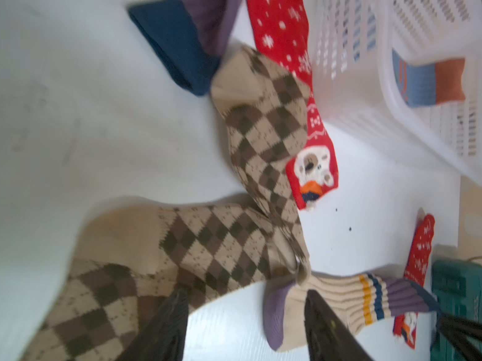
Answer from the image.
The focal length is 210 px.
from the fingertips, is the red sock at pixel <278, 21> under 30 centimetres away yes
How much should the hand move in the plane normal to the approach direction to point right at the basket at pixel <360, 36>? right by 9.8 centimetres, up by 11.3 centimetres
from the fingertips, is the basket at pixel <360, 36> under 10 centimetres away no
